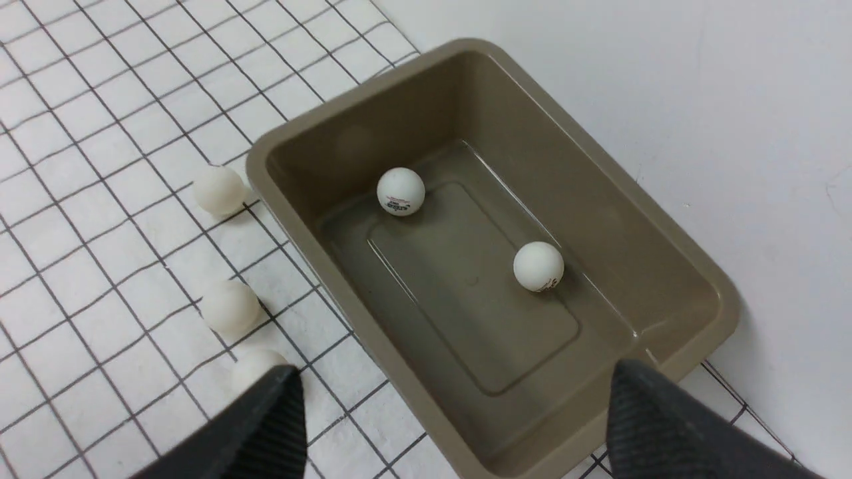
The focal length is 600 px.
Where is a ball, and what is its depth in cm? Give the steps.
Position in the image: (401, 190)
Opposite edges: (377, 191), (425, 191)
Size in pixels = 425 - 377 = 48 px
Real size ≈ 4.0 cm
Depth = focal length * real size / size in pixels = 600 * 4.0 / 48 = 50.0 cm
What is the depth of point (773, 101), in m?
0.33
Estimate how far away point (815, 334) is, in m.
0.39
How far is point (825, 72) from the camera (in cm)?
30.0
